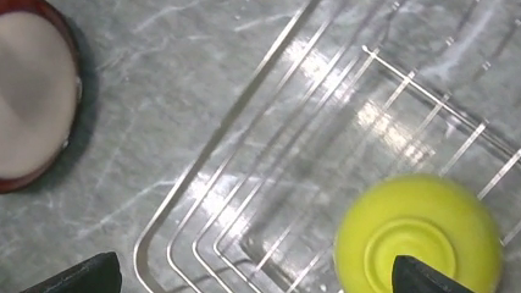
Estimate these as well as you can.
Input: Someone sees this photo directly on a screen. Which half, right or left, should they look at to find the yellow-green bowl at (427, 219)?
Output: right
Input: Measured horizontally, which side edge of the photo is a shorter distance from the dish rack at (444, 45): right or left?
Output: right
